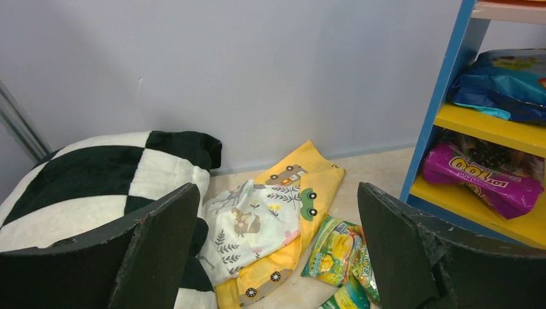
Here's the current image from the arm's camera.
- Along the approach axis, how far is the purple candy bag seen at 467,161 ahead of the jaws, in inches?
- 6.5 inches ahead.
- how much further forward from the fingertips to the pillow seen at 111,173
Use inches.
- 6.7 inches forward.
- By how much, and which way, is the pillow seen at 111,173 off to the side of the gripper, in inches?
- Something like 10.1 inches to the left.
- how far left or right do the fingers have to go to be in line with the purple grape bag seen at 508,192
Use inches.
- 11.6 inches to the right, approximately.
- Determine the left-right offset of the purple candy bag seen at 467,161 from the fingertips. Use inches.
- From here, 10.6 inches to the right.
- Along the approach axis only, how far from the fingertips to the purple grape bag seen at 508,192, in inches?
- 4.2 inches more.
